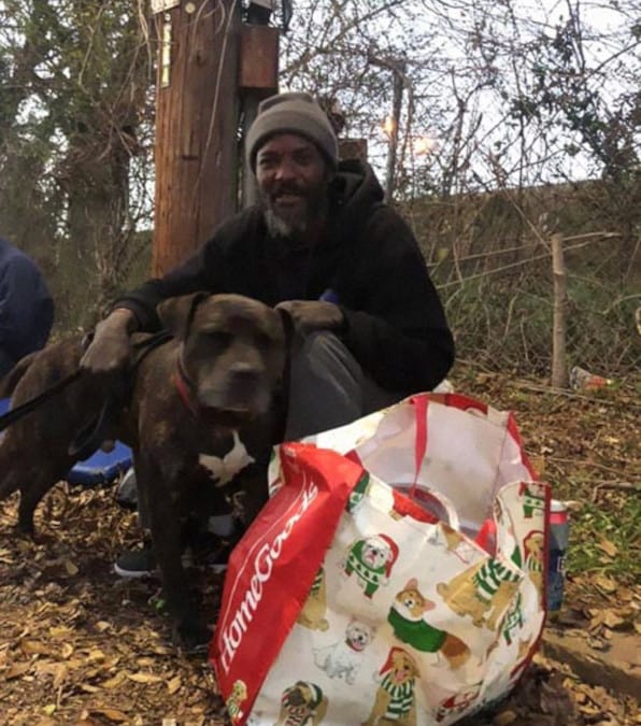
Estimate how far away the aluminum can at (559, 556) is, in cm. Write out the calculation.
Opposite edges: (560, 500), (556, 611)
Physical size ~ 33.2 cm
Size in the image = sqrt((560 - 556)**2 + (611 - 500)**2) = 111 px
Focal length ~ 830 px
Depth = focal length * physical size / size in the image = 830 * 33.2 / 111 = 248.3 cm
